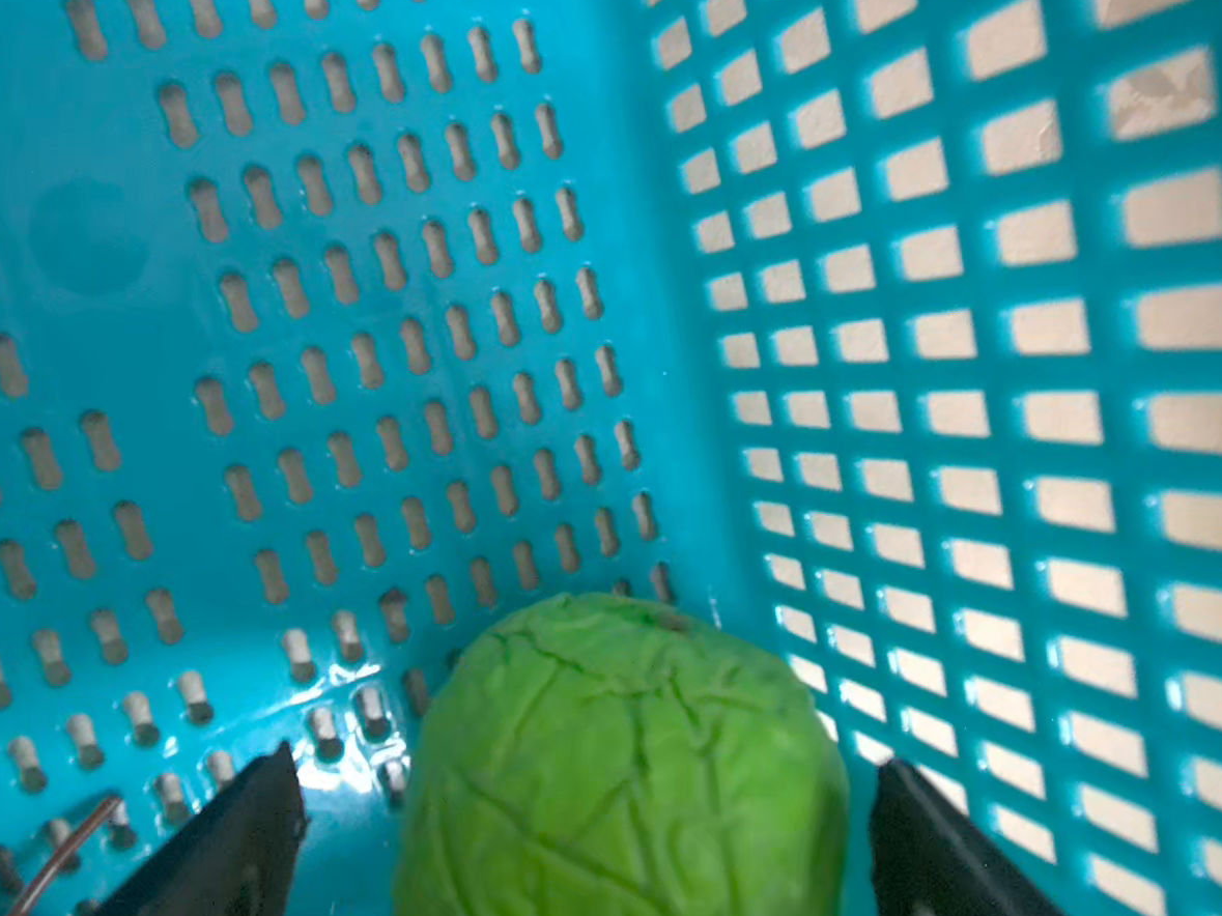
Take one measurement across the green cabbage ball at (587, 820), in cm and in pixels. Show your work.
Real size ≈ 6.0 cm
Opposite edges: (403, 820), (848, 820)
Apparent size = 848 - 403 = 445 px
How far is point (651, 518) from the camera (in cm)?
15.0
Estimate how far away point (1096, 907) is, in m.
0.10
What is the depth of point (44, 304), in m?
0.12
